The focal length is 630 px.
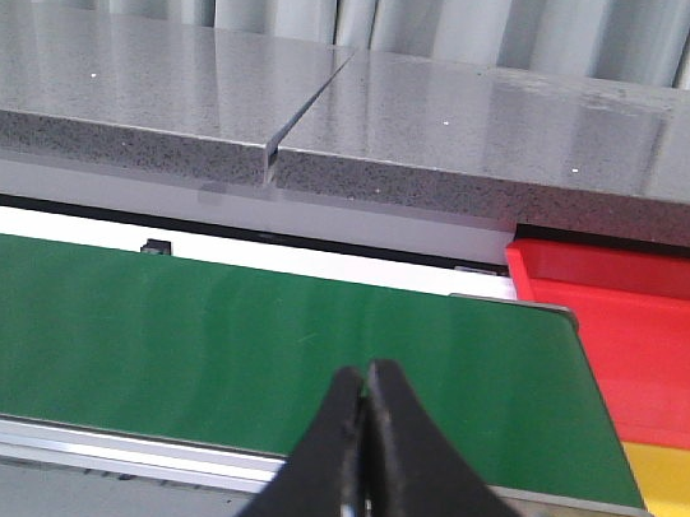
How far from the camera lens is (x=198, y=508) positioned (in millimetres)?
269

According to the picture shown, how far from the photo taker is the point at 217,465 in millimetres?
260

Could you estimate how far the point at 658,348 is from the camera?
0.485 metres

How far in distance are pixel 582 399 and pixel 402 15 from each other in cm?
89.2

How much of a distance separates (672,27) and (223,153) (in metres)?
0.859

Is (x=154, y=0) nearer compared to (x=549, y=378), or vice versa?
(x=549, y=378)

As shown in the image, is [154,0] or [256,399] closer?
[256,399]

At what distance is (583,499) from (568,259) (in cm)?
32.9

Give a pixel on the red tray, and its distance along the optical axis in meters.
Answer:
[658, 335], 0.502 meters

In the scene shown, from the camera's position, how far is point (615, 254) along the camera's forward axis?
54.5cm

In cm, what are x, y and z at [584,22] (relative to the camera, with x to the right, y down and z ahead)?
(40.1, -39.5, 103.8)

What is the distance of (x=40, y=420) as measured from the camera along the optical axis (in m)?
0.263

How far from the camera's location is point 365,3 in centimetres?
104.5

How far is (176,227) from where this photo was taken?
58.9 cm

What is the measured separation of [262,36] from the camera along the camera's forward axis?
1064mm

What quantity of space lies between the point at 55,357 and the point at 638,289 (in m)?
0.469

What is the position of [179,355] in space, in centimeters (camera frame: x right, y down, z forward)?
(-8.0, 4.7, 30.8)

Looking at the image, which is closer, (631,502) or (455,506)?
(455,506)
